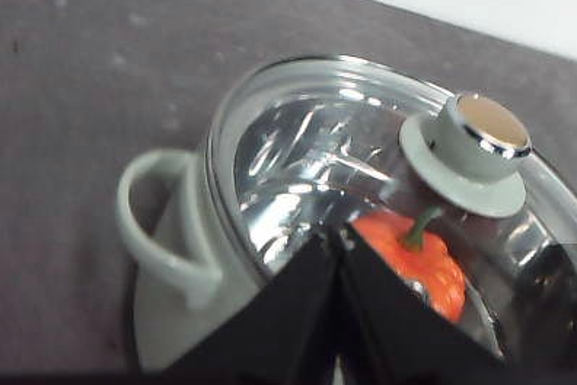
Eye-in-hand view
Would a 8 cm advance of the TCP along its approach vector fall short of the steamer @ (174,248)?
Yes
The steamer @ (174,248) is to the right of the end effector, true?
No
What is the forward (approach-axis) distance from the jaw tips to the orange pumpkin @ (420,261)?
Around 18.8 cm forward.
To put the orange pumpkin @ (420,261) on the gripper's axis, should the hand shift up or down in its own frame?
The gripper should go down.
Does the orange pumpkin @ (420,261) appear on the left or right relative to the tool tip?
From what I can see, right.
